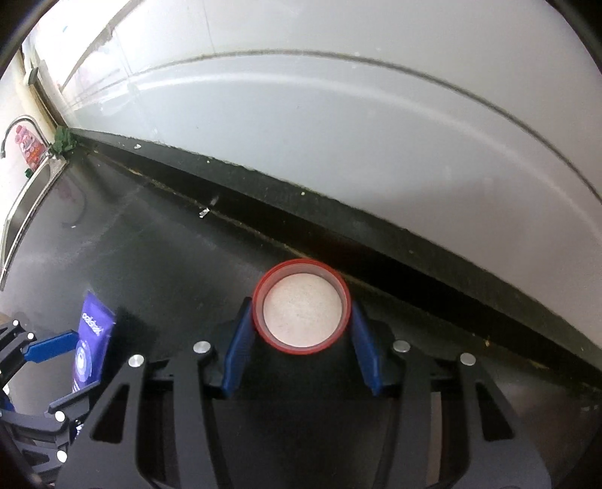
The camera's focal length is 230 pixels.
**Question:** Which has more distance from the camera: the spot at 190,145 or the spot at 408,102?
A) the spot at 190,145 B) the spot at 408,102
**Answer:** A) the spot at 190,145

**Question:** Which has more distance from the camera: the spot at 190,143 or the spot at 439,318?
A) the spot at 190,143 B) the spot at 439,318
**Answer:** A) the spot at 190,143

**Question:** Which has more distance from the camera: the spot at 282,61 or the spot at 421,205?
A) the spot at 282,61 B) the spot at 421,205
**Answer:** B) the spot at 421,205

**Question:** Need depth of the spot at 359,429 from the camera.
A) 189 millimeters B) 101 millimeters
**Answer:** B) 101 millimeters

**Question:** Kindly provide the distance between the spot at 190,145 and the spot at 190,143.
**Answer:** 4 millimeters

**Question:** Distance from the spot at 282,61 to the spot at 359,429?
A) 189 millimeters B) 389 millimeters
**Answer:** A) 189 millimeters

**Question:** What is the distance between the spot at 439,318 and the spot at 421,205, measured point to point?
A) 338 millimeters B) 165 millimeters C) 689 millimeters D) 81 millimeters
**Answer:** D) 81 millimeters

